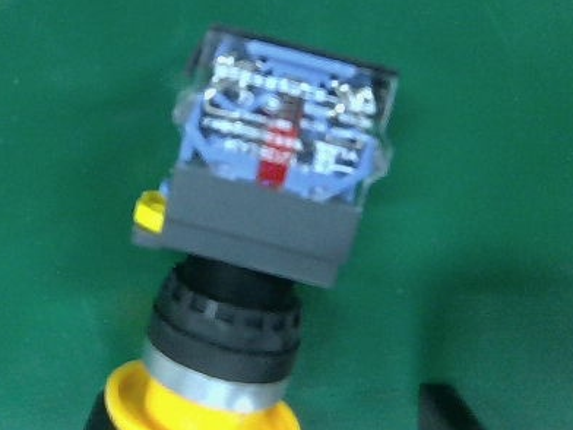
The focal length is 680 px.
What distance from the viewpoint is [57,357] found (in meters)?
0.143

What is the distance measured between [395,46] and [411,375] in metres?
0.071

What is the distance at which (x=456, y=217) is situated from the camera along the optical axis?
14.3 cm

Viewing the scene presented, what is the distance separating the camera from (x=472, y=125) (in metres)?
0.138

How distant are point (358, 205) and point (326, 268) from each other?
12mm

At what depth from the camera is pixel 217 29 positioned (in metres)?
0.113

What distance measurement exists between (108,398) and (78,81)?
6.0cm

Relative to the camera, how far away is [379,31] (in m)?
0.130

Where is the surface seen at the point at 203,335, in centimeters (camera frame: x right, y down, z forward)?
(-1.4, 2.0, 11.5)

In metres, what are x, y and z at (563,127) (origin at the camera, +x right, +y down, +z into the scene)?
(0.055, -0.017, 0.140)

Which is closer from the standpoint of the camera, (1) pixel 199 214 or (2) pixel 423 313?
(1) pixel 199 214

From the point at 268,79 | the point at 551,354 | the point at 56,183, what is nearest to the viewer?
the point at 268,79

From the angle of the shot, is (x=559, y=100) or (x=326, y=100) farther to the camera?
(x=559, y=100)

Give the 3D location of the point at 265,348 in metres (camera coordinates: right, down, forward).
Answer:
(-0.004, 0.023, 0.118)

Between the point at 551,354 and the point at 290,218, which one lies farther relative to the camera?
the point at 551,354

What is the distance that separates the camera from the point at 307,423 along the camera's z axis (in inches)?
6.05

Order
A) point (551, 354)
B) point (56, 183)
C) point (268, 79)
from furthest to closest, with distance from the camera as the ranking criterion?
point (551, 354), point (56, 183), point (268, 79)

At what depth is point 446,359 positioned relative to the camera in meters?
0.152

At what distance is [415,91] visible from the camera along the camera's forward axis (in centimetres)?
13.4

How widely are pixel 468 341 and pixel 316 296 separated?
0.114ft

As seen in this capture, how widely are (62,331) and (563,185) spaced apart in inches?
4.23

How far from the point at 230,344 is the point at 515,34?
3.13 inches

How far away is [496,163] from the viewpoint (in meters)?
0.140
